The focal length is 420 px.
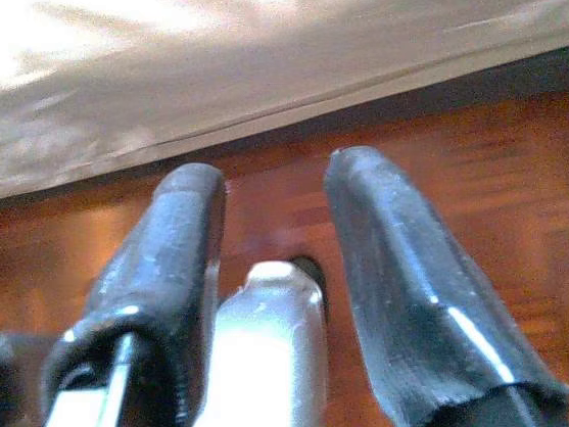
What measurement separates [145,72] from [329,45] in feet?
0.49

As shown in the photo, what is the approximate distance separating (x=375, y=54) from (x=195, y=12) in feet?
0.53

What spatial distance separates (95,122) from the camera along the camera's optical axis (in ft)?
1.23

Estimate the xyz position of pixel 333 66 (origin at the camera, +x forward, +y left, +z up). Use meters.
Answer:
(0.362, -0.043, 0.130)

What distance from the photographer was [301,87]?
38.6 cm

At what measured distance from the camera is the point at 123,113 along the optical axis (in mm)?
371

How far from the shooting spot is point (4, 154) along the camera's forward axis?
395 millimetres

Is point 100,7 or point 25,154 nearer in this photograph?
point 100,7

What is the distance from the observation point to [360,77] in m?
0.39

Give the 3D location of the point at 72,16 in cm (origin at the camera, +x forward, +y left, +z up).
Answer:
(27.3, 14.7, 13.6)

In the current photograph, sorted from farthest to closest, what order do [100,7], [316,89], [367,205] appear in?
1. [316,89]
2. [100,7]
3. [367,205]

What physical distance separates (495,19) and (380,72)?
102 millimetres

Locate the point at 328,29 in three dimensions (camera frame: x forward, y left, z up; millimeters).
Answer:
(308, -33, 140)

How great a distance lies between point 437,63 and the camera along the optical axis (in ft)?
1.30

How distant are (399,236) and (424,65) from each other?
0.38 m

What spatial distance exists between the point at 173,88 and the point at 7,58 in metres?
0.12

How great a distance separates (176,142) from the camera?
44.4 centimetres

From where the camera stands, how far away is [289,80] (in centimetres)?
36.9

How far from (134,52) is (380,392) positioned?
0.982ft

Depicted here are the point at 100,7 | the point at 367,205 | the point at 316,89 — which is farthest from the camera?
the point at 316,89

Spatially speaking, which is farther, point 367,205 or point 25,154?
point 25,154

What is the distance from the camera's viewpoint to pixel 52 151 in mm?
411

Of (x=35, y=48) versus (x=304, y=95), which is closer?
(x=35, y=48)
